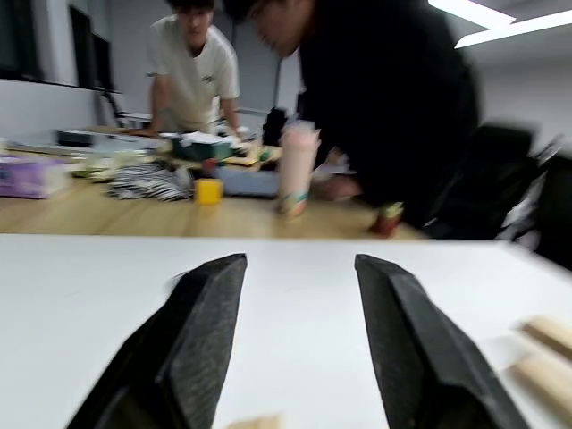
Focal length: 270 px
[request] How far away does the spot at (367, 318) sit from the point where this was shot?
[reply] approx. 8.6 centimetres
[request] what is distance between the spot at (513, 381) and the spot at (395, 281)
[reply] approx. 25.6 centimetres
[request] Tell me how far into the scene the spot at (395, 281) sits, measured from the camera.
[reply] approx. 7.1 centimetres
[request] Say the depth of the spot at (513, 381).
[reply] approx. 23.2 centimetres
[request] quick q: the spot at (21, 185) under 19 centimetres from the cam?
[reply] nope
[request] What's the camera depth reading for the spot at (399, 276)?
[reply] approx. 7.3 centimetres
[request] distance from camera to the spot at (383, 381)?
[reply] approx. 7.1 centimetres
